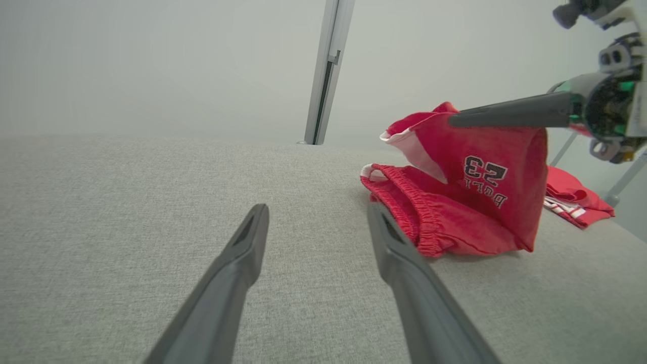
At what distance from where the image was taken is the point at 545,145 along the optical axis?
19.6cm

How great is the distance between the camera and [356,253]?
9.19 inches

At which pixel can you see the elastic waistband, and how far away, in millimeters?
(409, 215), 250 millimeters

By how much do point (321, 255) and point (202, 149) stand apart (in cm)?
25.1

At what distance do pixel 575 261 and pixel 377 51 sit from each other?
61.9 cm

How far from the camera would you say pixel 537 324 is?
21.1 centimetres

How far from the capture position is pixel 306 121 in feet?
2.440

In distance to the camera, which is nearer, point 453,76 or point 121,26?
point 121,26

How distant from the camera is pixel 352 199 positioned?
30.5 cm

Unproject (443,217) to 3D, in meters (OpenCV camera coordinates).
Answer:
(0.119, 0.024, 0.244)

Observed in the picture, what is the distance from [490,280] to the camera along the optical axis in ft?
0.782

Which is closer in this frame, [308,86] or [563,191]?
[563,191]

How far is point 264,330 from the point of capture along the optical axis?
6.53 inches

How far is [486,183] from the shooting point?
0.237m

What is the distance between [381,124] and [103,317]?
775 millimetres

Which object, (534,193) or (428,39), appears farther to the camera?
(428,39)

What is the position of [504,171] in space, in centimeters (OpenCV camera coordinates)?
(16.4, -2.0, 22.1)

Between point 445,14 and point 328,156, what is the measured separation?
0.565 metres
